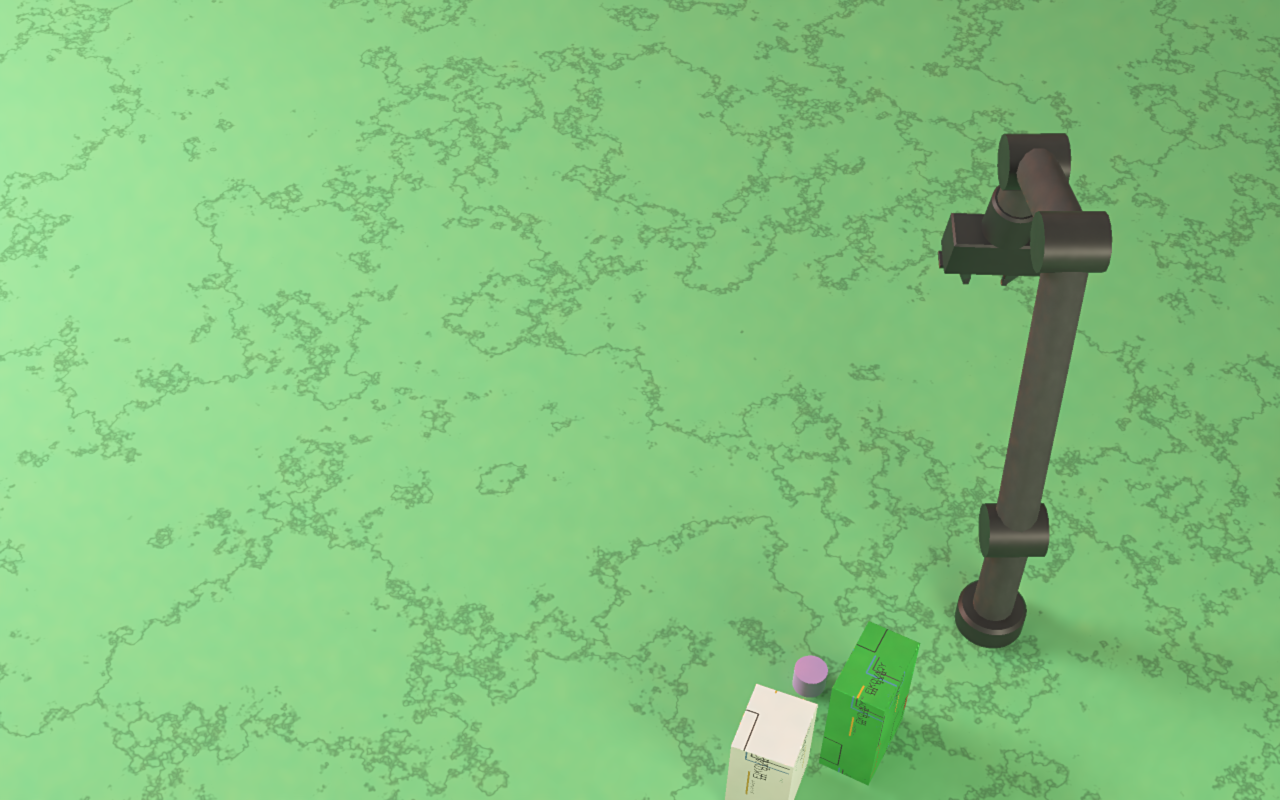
I'm wondering how far the spot at (592, 363) is from the box at pixel (770, 747). Tell me briefly.
Close to 0.67 meters.

Which one is less deep in the scene, the spot at (592, 363) or the box at pixel (770, 747)? Tell me briefly.
Looks like the box at pixel (770, 747).

Could you tell me how far apart the spot at (984, 257) and the cylinder at pixel (810, 676) really are? Tell me briefly.
About 0.50 meters apart.

